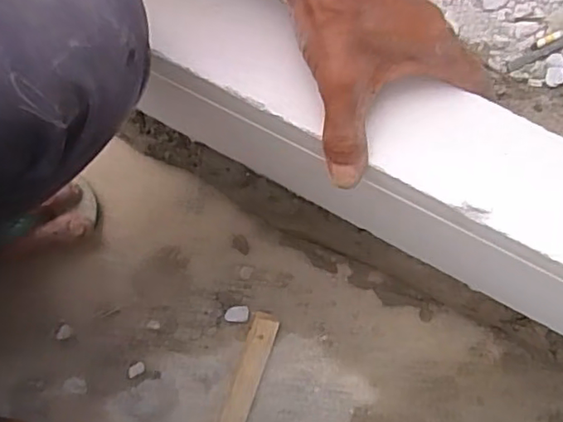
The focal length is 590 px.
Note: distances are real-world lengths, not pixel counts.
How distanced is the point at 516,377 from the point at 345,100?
1.250 feet

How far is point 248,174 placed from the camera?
1.843ft

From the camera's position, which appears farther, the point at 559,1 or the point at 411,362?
the point at 559,1

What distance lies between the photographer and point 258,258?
0.605 metres

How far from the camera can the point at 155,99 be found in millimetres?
566

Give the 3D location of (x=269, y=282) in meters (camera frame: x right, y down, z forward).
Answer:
(-0.011, 0.073, 0.598)

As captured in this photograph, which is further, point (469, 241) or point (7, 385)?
point (7, 385)

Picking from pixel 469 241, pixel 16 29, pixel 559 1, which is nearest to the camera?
pixel 16 29

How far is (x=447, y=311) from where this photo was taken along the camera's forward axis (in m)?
0.586

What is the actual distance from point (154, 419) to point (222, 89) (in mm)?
349

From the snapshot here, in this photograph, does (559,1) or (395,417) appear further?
(559,1)

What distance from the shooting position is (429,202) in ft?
1.197

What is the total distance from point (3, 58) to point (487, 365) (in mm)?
501

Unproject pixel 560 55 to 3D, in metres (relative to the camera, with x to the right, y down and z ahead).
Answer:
(0.302, -0.168, 0.621)

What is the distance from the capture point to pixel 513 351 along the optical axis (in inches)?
22.60

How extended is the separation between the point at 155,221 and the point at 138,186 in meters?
0.041

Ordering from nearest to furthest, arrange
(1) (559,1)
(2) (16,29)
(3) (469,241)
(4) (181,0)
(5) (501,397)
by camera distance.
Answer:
(2) (16,29) → (4) (181,0) → (3) (469,241) → (5) (501,397) → (1) (559,1)

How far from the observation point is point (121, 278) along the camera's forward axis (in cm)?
60.7

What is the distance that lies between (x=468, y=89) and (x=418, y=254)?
209mm

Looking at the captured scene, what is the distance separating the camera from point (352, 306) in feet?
1.931

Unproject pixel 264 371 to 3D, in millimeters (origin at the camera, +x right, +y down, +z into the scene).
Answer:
(-15, 158, 577)

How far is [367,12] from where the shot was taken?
326 mm

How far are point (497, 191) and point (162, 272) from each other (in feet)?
1.195
